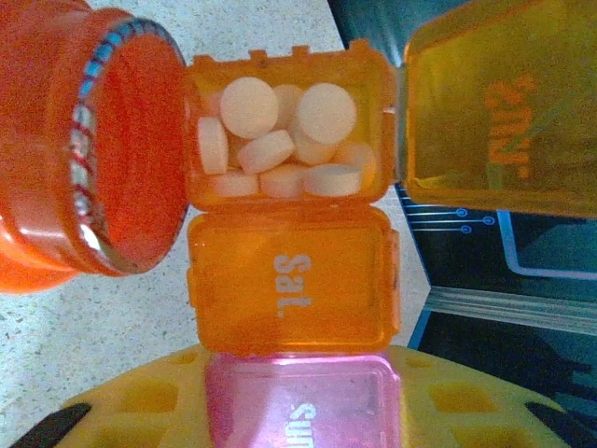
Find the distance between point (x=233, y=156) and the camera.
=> 6.9 cm.
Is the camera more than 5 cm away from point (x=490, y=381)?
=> Yes.
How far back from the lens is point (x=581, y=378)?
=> 53.8 cm.
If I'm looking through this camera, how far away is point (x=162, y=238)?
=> 6.9 cm.
